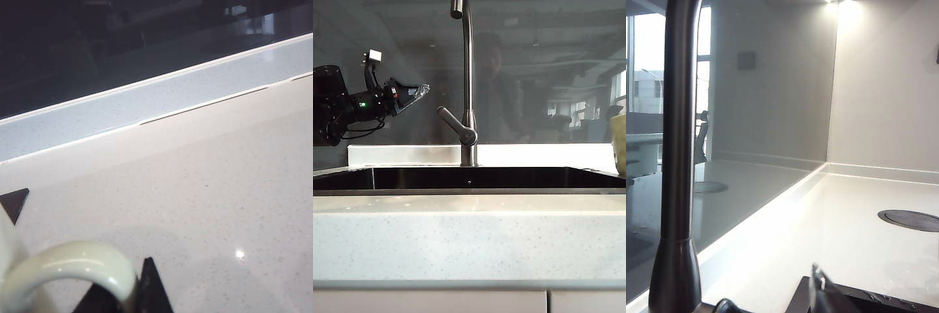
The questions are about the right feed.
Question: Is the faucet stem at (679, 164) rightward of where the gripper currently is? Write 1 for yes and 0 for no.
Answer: 0

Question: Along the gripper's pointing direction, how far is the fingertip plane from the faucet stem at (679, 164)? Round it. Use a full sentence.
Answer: For the fingertips to be even with the faucet stem at (679, 164), the arm must advance 12 cm.

